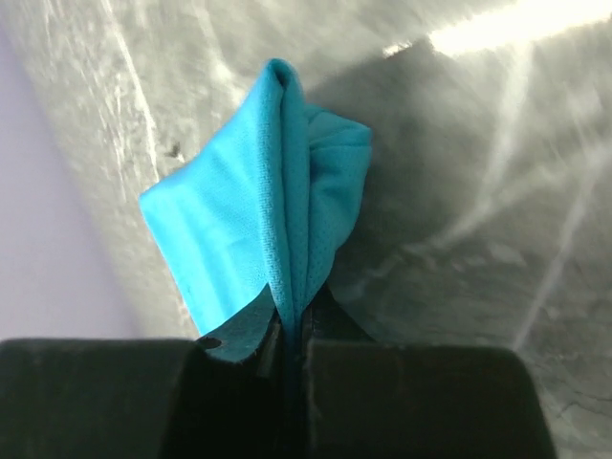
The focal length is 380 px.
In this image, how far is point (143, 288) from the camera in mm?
495

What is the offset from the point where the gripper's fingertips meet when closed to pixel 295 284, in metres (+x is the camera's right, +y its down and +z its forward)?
(0.001, -0.003, -0.048)

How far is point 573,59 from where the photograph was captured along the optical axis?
76 millimetres

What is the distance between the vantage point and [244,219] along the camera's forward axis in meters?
0.163

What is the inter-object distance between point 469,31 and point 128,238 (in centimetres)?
45.0

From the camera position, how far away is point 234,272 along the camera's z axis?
0.186m

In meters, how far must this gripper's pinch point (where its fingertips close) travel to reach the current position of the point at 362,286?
0.026

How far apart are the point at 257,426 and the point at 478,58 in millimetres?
92

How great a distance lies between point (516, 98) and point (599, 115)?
0.054 feet

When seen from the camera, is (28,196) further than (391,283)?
Yes

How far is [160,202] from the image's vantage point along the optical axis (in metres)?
0.225

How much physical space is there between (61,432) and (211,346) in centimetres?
4.4

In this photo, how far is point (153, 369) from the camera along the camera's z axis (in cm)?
3.2

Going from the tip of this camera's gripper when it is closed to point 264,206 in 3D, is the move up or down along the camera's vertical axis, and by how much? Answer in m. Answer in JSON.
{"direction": "up", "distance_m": 0.024}

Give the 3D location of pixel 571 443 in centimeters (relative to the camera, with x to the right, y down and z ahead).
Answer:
(7.6, 6.4, 11.0)

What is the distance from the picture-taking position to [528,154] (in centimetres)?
8.8

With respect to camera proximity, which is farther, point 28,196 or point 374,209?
point 28,196

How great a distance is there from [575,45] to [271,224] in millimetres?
77

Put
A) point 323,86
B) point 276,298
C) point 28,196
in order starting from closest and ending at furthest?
point 276,298 → point 323,86 → point 28,196

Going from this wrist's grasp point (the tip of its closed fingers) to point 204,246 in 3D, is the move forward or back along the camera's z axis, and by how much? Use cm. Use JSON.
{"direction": "forward", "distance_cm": 5.3}

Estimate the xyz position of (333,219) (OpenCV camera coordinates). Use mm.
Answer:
(6, -2, 107)

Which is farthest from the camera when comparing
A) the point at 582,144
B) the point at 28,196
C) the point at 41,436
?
the point at 28,196

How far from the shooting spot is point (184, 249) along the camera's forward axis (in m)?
0.222

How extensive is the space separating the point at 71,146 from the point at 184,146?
37.8cm

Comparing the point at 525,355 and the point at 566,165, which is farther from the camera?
the point at 525,355

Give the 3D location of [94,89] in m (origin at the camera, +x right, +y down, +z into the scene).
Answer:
(-0.191, -0.120, 0.323)

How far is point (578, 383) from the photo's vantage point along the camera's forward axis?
10.1 centimetres
